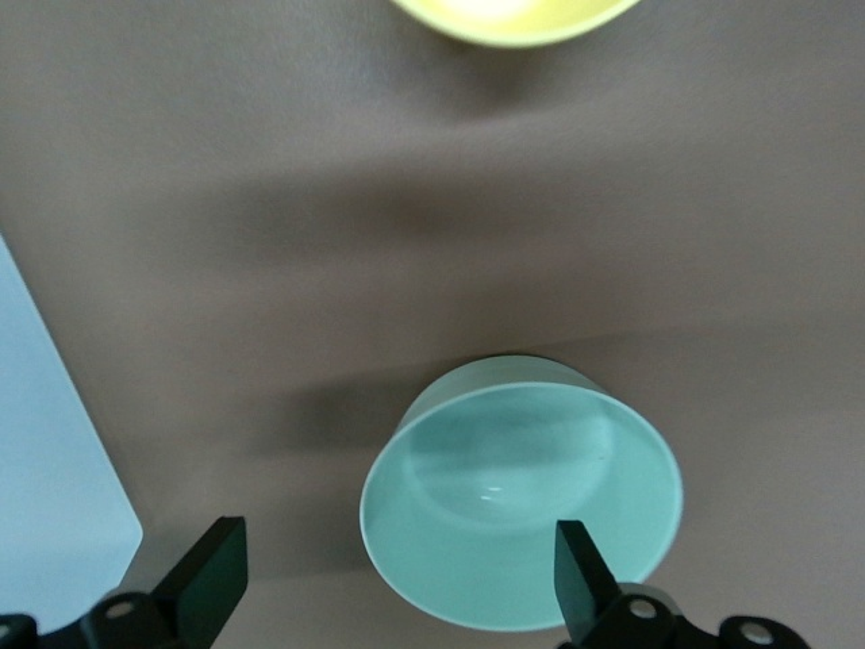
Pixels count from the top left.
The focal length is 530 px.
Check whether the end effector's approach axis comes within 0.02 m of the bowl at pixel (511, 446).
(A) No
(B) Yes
A
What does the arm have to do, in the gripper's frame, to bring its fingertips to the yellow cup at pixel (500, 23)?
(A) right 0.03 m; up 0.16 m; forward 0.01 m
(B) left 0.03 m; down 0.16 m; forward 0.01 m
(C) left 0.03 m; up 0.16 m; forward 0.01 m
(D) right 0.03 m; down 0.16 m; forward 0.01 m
A
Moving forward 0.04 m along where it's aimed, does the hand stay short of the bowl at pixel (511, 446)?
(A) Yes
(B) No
A
